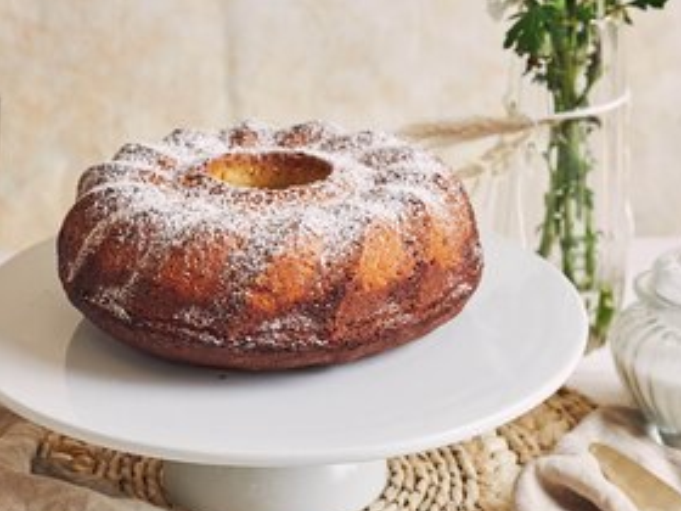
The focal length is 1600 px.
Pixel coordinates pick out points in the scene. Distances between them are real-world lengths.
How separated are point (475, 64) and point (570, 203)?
61 centimetres

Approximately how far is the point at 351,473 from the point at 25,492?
0.21 meters

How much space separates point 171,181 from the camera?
107 centimetres

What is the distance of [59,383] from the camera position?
0.97 metres

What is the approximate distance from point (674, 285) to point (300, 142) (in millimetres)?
289

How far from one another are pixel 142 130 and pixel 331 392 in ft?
3.05

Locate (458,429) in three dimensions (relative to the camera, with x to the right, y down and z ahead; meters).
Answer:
(0.07, 0.10, 0.91)

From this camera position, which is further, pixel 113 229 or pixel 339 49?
pixel 339 49

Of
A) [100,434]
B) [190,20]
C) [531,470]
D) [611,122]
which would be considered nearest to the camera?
[100,434]

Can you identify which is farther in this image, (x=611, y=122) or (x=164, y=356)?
(x=611, y=122)

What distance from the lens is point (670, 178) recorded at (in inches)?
78.1

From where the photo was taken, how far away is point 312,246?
97cm

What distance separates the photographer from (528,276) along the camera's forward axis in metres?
1.13

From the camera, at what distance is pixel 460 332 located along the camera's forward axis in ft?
3.46

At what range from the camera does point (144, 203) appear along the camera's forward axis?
1010 mm

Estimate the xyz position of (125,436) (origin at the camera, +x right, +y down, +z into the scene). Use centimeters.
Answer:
(-12, 10, 90)

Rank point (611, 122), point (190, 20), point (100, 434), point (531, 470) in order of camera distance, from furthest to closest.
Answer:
point (190, 20) > point (611, 122) > point (531, 470) > point (100, 434)

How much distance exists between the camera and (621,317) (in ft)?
3.94

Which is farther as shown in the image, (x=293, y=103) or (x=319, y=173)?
(x=293, y=103)

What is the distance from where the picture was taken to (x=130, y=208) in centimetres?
100

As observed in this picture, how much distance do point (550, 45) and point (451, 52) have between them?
2.04 feet

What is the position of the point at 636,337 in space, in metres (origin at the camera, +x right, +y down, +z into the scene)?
(0.21, 0.06, 1.17)

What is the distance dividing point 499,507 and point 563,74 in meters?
0.36
